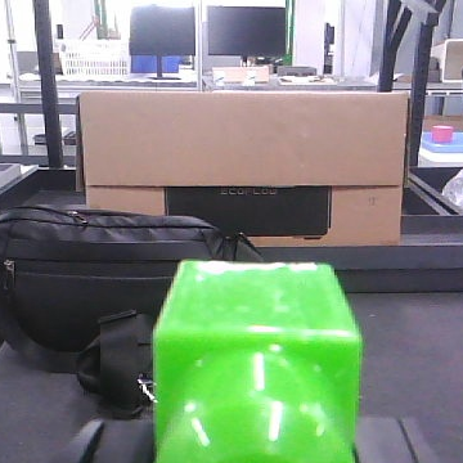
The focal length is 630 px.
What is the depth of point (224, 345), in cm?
8.7
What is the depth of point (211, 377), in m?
0.084
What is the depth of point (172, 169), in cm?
88.3
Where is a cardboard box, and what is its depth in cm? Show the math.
Position in the image: (282, 167)
Edge pixels: (84, 168), (404, 168)
Apparent span = 404 - 84 = 320 px
True span ≈ 45.2 cm
Depth = focal length × true span / apparent span = 630 × 45.2 / 320 = 89.0 cm
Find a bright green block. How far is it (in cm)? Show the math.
Position in the image: (259, 340)
Edge pixels: (156, 439), (353, 441)
Apparent span = √((353 - 156)² + (441 - 439)²) = 197 px
True span ≈ 2.6 cm
Depth = focal length × true span / apparent span = 630 × 2.6 / 197 = 8.3 cm
